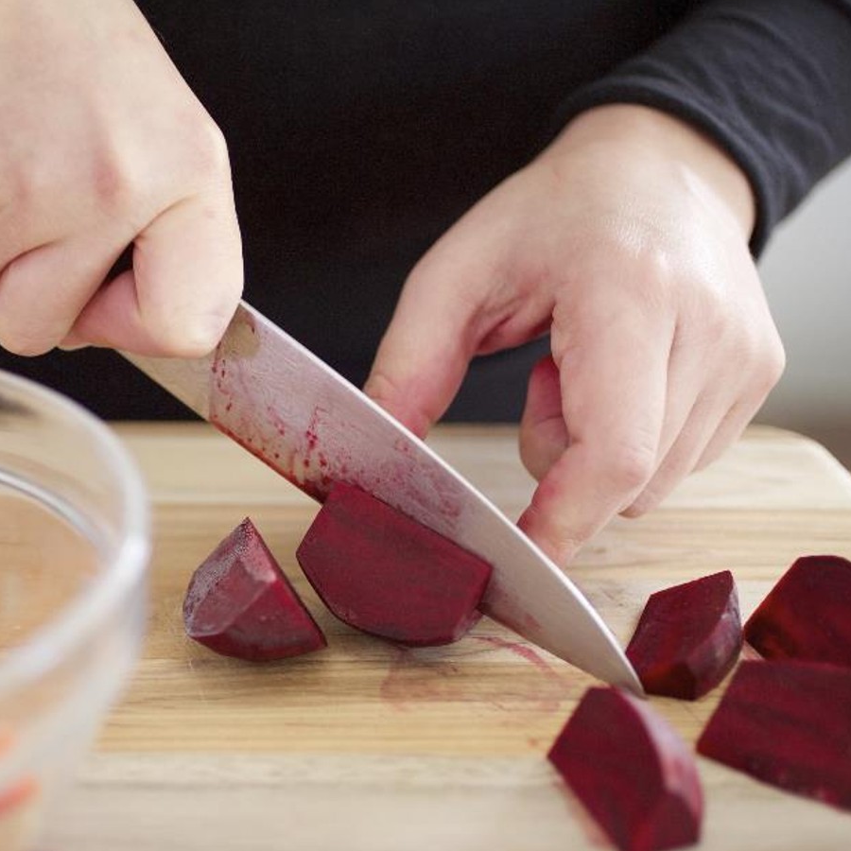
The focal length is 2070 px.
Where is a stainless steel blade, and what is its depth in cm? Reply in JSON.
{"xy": [385, 467], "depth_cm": 59.7}
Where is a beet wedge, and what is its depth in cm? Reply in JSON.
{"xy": [813, 735], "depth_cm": 54.7}
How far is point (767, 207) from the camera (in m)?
0.686
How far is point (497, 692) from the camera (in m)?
0.582
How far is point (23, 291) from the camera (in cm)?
57.0
